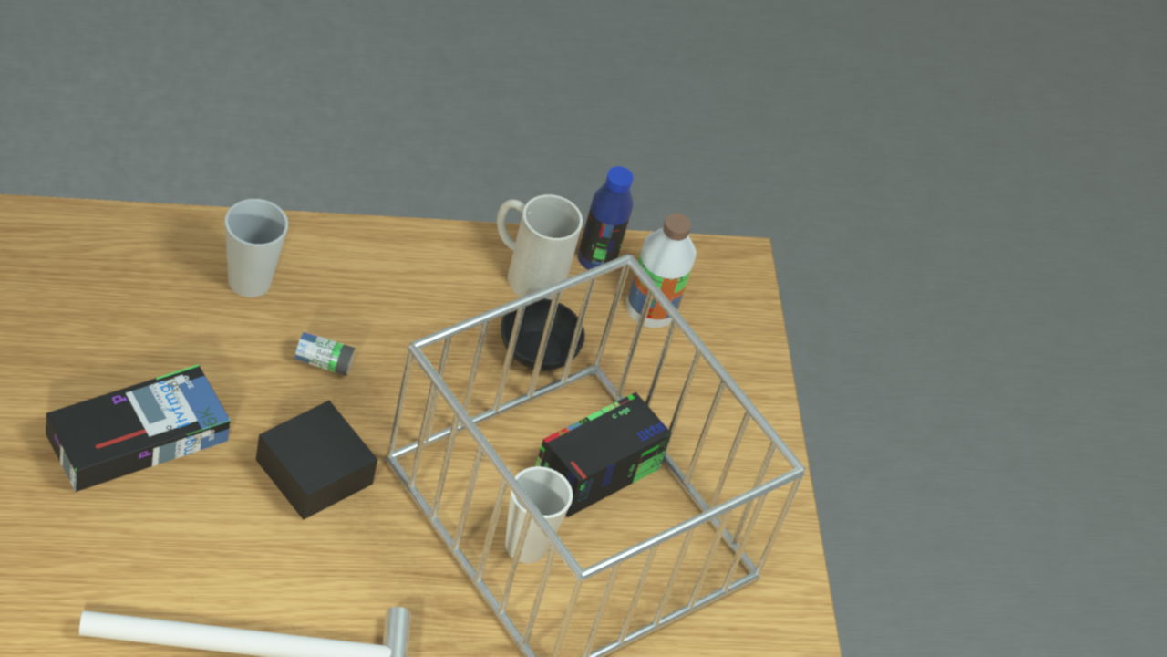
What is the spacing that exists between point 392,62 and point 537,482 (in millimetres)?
1890

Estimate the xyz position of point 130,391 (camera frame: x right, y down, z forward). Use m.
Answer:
(-0.487, 0.067, 2.652)

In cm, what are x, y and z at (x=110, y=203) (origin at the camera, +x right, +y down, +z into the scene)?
(-54.9, -14.6, 286.4)

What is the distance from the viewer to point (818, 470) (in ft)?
13.05

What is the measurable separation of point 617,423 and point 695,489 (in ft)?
0.39

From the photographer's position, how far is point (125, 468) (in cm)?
261.9

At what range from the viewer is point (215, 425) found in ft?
8.68

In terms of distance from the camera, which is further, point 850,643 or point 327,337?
point 850,643

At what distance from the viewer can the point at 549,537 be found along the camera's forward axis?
7.968 ft

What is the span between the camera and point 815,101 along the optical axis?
4.51 meters

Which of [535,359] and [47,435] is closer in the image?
[47,435]

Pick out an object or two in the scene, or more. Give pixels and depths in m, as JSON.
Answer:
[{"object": "bottle", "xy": [665, 268], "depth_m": 2.814}, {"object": "cup", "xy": [549, 502], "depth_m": 2.640}]

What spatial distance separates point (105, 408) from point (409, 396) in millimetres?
343

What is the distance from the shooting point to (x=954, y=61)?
4.65 metres

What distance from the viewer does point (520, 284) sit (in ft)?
9.43

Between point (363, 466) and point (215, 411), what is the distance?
0.564 ft

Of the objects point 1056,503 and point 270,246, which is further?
point 1056,503

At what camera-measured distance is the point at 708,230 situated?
167.91 inches
